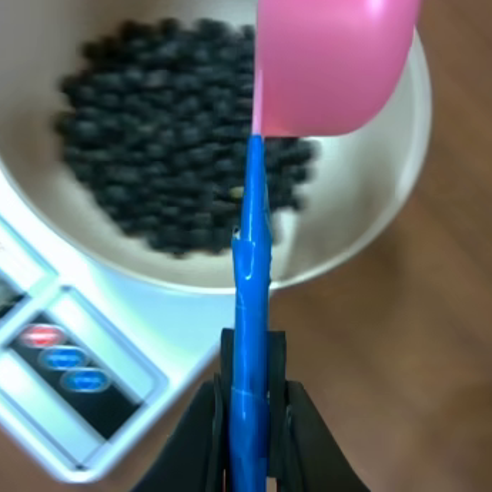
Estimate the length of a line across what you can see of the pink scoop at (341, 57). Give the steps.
Physical size ≈ 3.7 cm
Endpoints: (257, 57), (407, 57)
Size in the image = 407 - 257 = 150 px
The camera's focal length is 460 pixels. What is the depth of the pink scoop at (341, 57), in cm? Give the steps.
Distance from the camera = focal length · physical size / size in the image = 460 · 3.7 / 150 = 11.3 cm
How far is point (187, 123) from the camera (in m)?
0.210
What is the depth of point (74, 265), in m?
0.217
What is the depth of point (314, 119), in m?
0.125
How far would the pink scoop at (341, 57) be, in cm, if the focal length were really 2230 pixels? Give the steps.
Distance from the camera = focal length · physical size / size in the image = 2230 · 3.7 / 150 = 55.0 cm
